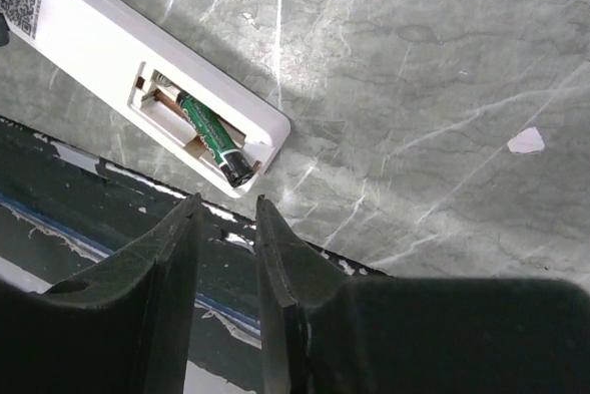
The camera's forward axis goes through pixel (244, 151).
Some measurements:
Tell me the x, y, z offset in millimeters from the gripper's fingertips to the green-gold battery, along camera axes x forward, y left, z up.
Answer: 10, 0, 16
